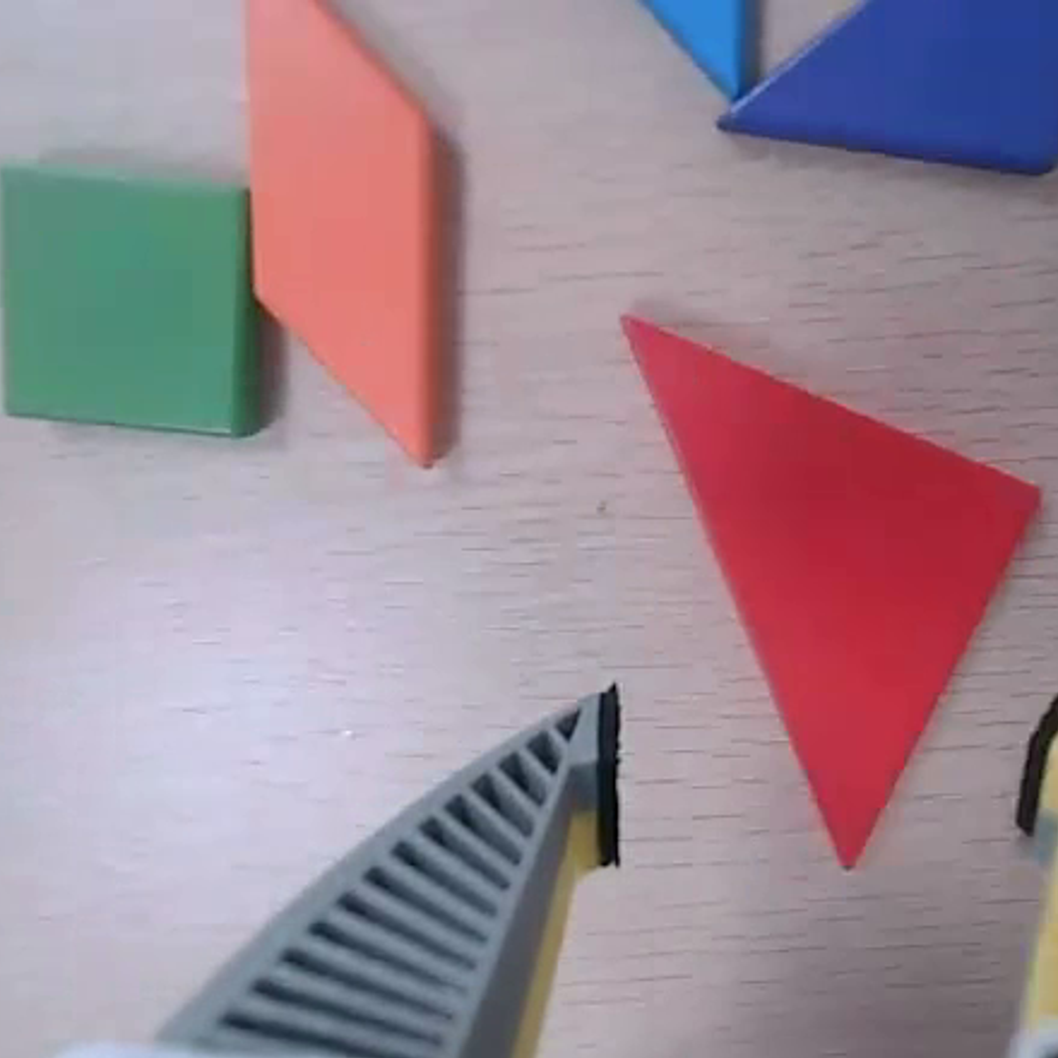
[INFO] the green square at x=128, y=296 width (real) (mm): 35
